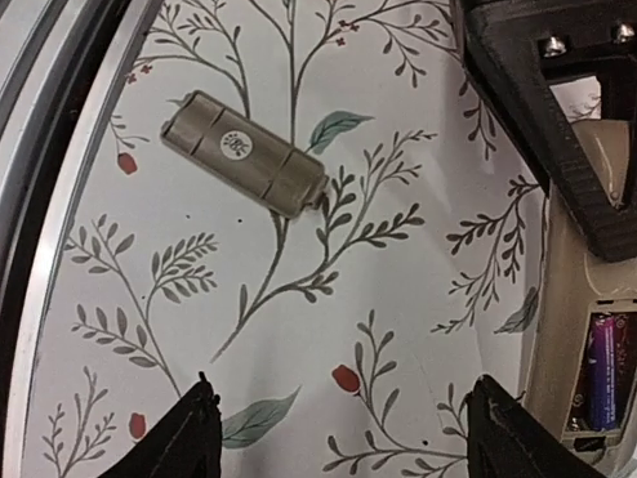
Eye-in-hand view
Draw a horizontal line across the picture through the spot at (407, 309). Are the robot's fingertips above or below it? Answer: Below.
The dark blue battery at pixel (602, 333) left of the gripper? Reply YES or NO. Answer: NO.
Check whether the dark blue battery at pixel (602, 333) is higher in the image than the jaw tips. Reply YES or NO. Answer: YES.
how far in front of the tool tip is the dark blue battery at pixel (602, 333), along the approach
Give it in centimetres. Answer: 2.0 centimetres.
